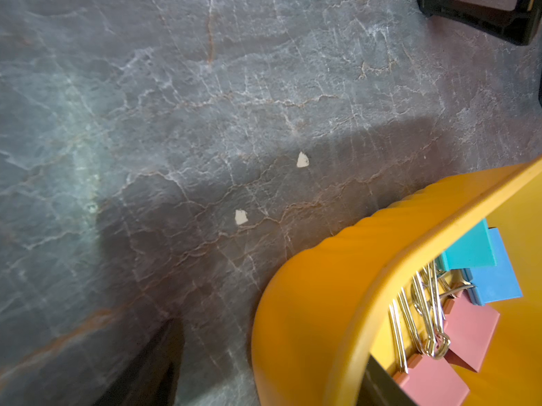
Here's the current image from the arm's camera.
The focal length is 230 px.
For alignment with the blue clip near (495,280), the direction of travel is right.
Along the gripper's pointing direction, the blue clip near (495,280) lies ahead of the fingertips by 6.6 centimeters.
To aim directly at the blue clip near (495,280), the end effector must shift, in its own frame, down.
